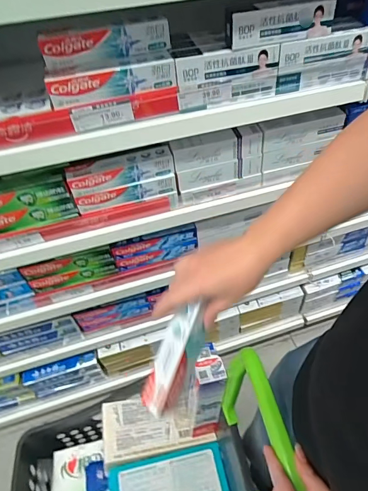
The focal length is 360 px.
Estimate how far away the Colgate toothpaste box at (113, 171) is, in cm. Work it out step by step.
Edge pixels: (66, 183), (172, 157)
True span ~ 21.7 cm
Span in the image = sqrt((172 - 66)**2 + (183 - 157)**2) = 109 px
Depth = focal length * true span / span in the image = 360 * 21.7 / 109 = 71.7 cm
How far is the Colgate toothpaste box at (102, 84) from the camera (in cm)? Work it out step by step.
Edge pixels: (48, 94), (175, 67)
True span ~ 21.7 cm
Span in the image = sqrt((175 - 48)**2 + (94 - 67)**2) = 130 px
Depth = focal length * true span / span in the image = 360 * 21.7 / 130 = 60.1 cm
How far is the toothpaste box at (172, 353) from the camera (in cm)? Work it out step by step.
Edge pixels: (200, 302), (155, 417)
True span ~ 17.2 cm
Span in the image = sqrt((200 - 155)**2 + (417 - 302)**2) = 123 px
Depth = focal length * true span / span in the image = 360 * 17.2 / 123 = 50.3 cm
